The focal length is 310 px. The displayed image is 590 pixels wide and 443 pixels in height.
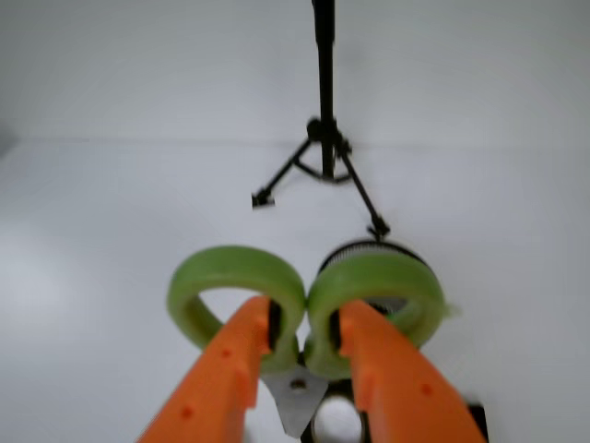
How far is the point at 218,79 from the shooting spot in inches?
17.94

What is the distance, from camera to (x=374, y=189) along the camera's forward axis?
446 millimetres

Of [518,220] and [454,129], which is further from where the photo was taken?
[454,129]

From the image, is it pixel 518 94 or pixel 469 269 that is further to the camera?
pixel 518 94

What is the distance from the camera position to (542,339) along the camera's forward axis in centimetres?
29.8

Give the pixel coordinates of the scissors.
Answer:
[235,264]

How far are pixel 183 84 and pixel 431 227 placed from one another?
407 millimetres

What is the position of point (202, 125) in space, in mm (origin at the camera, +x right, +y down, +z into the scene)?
(-168, -166, 512)

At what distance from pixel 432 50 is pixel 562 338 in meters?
0.350

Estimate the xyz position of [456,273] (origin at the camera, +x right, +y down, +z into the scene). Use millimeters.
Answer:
(168, 52, 351)

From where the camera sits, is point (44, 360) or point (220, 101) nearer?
point (44, 360)

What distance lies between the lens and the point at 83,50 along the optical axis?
453mm

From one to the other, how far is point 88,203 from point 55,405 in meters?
0.288

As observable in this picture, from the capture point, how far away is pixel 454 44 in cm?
38.5

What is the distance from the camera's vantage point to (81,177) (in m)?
0.513

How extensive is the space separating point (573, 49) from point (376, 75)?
233 mm

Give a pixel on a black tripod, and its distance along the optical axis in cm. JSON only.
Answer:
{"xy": [324, 137], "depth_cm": 36.9}

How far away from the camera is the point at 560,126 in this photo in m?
0.436

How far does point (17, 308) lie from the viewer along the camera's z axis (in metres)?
0.359
